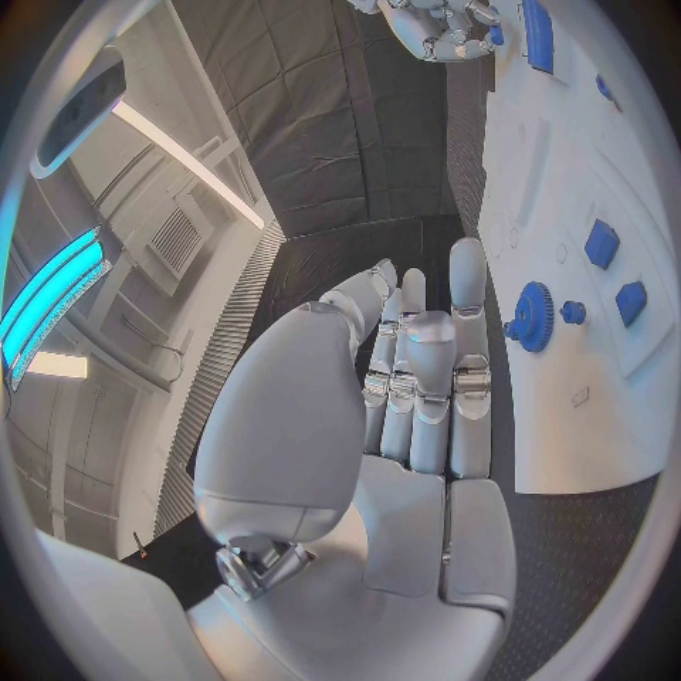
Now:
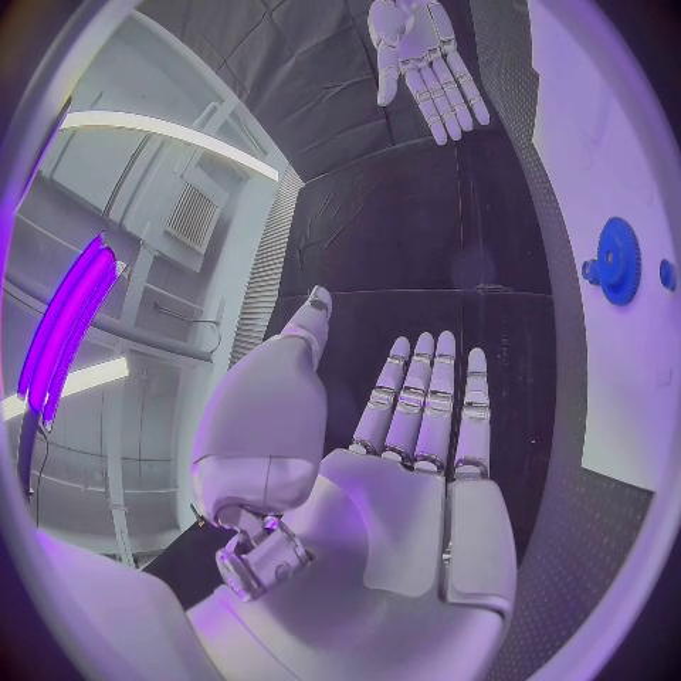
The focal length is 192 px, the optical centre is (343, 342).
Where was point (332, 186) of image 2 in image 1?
[311, 248]
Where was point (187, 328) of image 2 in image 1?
[150, 351]
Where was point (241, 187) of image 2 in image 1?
[227, 227]
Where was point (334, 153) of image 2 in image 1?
[316, 218]
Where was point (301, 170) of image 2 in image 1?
[285, 227]
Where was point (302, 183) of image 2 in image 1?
[284, 239]
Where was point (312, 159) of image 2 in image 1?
[296, 219]
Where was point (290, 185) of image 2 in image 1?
[272, 237]
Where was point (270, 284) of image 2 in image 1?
[240, 326]
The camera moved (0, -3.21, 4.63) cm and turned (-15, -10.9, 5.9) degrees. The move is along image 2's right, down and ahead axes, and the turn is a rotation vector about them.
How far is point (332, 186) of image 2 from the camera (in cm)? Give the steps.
In image 1: (311, 248)
Lens distortion: too large to triangulate
Estimated depth ≈ 103.0 cm
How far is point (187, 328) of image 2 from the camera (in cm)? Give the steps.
In image 1: (150, 351)
Lens distortion: too large to triangulate
Estimated depth ≈ 169.0 cm
